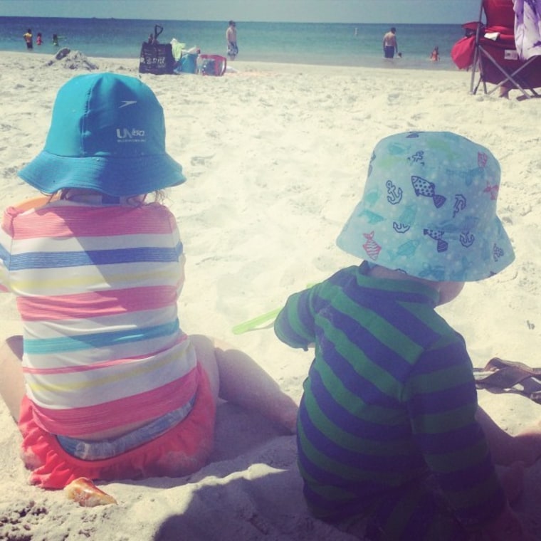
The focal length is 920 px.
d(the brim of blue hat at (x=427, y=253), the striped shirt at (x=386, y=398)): 0.21 metres
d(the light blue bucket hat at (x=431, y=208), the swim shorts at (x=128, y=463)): 0.67 metres
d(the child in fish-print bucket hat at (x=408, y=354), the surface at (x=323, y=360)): 0.15 metres
